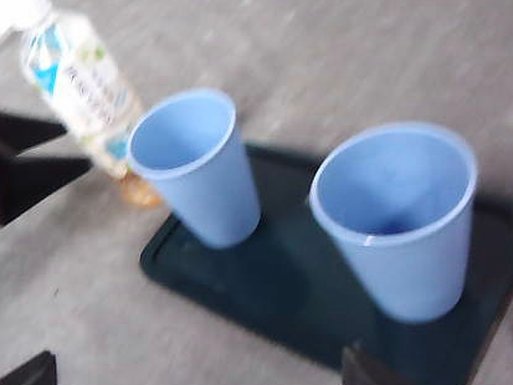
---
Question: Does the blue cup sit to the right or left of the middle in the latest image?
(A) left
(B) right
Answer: (B)

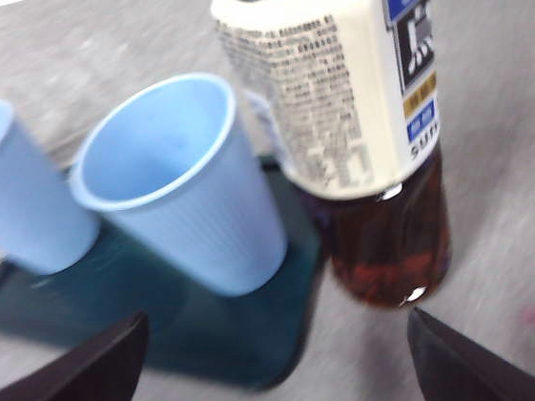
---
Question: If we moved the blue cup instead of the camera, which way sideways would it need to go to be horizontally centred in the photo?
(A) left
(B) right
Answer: (B)

